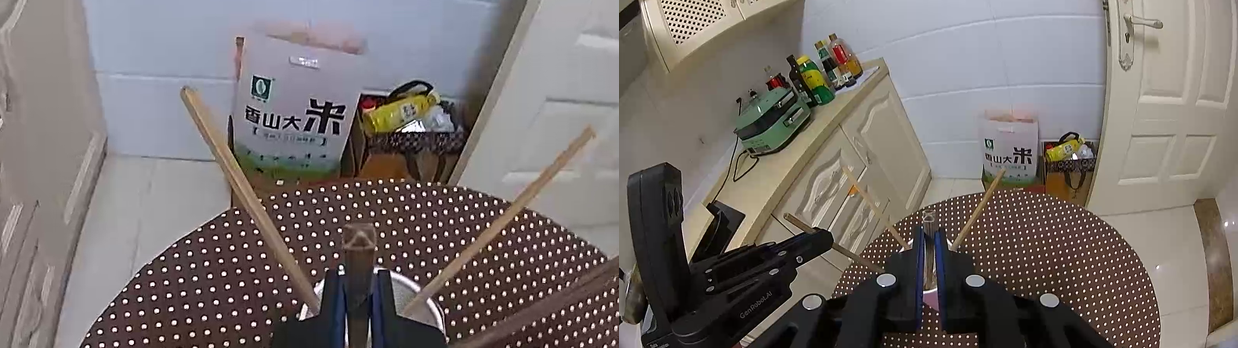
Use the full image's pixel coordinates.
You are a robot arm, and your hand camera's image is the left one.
Across, is the rice bag seen at [292, 112] bigger than 0.6 meters? Yes or no?
no
How far is the rice bag seen at [292, 112] from me, looking through this camera?
around 0.949 meters
Could you work out the distance between the brown dotted cloth seen at [167, 331] and the rice bag seen at [292, 112]?
around 0.685 meters
